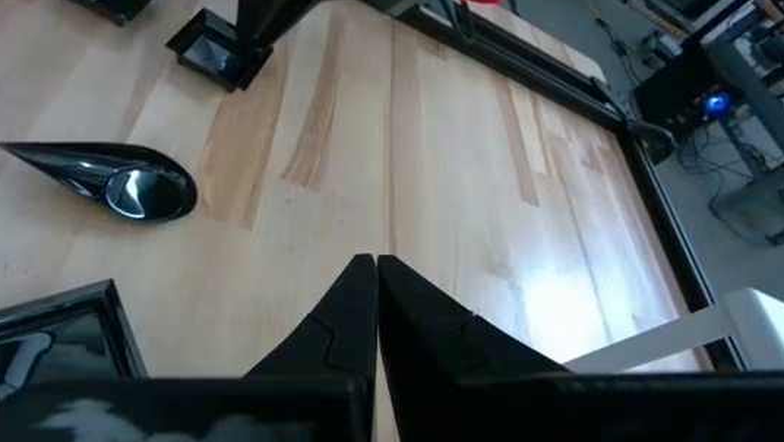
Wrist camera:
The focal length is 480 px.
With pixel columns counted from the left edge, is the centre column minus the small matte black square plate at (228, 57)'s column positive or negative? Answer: Positive
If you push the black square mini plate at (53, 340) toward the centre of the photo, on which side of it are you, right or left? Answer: Left
